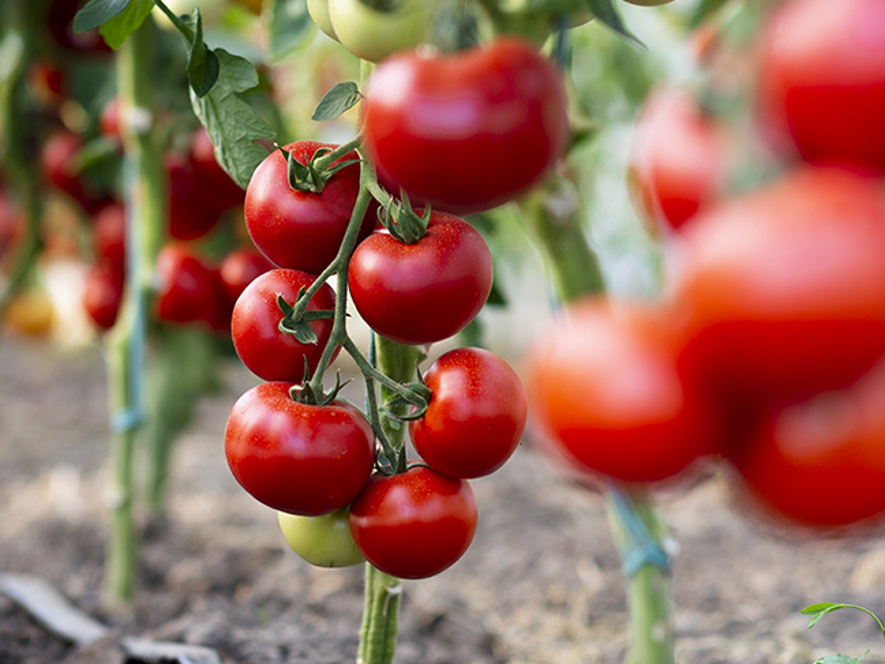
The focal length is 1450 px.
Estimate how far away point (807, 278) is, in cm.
37.8
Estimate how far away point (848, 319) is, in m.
0.380
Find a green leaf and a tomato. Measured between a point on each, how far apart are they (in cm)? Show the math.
Green leaf: at (235, 117), depth ≈ 64.4 cm
Tomato: at (863, 443), depth ≈ 39.8 cm
Offset in the image plane ≈ 22.1 cm
Depth offset = 64.4 - 39.8 = 24.6 cm
Straight-line distance = sqrt(offset in the image plane^2 + depth offset^2) = sqrt(22.1^2 + 24.6^2) = 33.1 cm
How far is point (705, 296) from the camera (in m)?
0.392
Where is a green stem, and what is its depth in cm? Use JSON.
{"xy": [135, 296], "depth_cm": 102.1}
